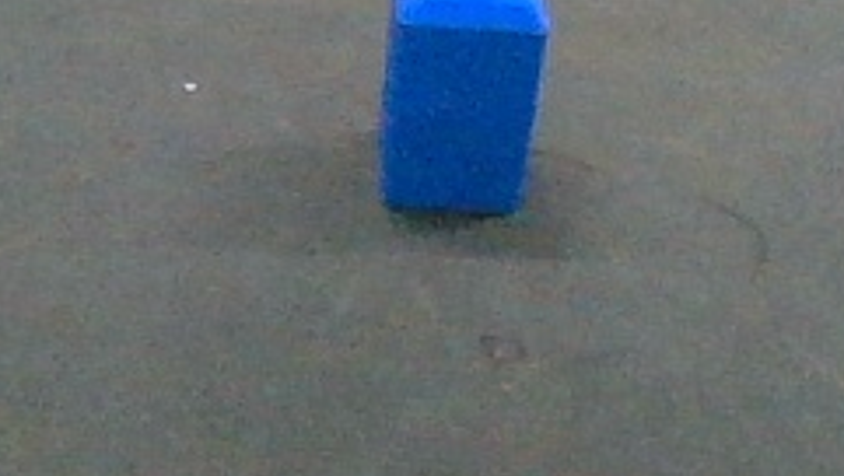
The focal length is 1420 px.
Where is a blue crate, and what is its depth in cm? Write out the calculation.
Position in the image: (467, 43)
Edges: (385, 74), (539, 87)
Size in pixels = √((539 − 385)² + (87 − 74)²) = 155 px
Physical size ≈ 4.6 cm
Depth = focal length × physical size / size in pixels = 1420 × 4.6 / 155 = 42.1 cm
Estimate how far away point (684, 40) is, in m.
0.56
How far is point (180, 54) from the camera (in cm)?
53.2
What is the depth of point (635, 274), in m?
0.43
